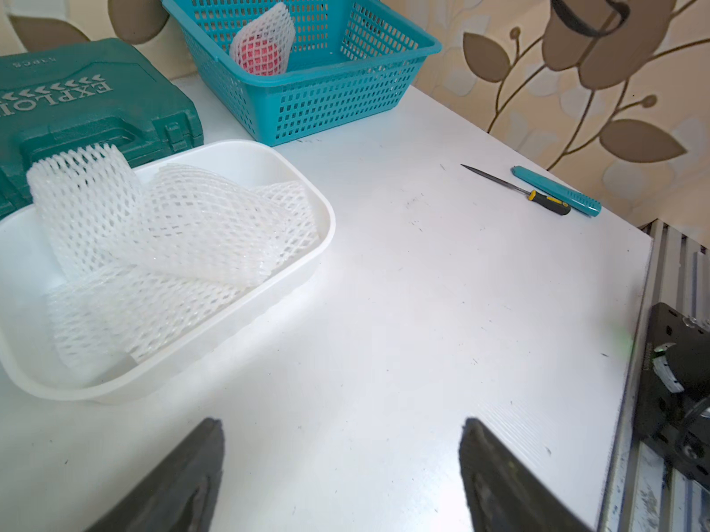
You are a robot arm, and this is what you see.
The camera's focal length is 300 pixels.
The camera is separated from the surface at (184, 425) by twenty-two centimetres.
The camera is separated from the surface at (284, 357) by twenty-six centimetres.
The camera is separated from the surface at (432, 105) by fifty-eight centimetres.
The camera is separated from the surface at (515, 25) by fifty-two centimetres.
The camera is separated from the surface at (290, 195) by twenty-eight centimetres.
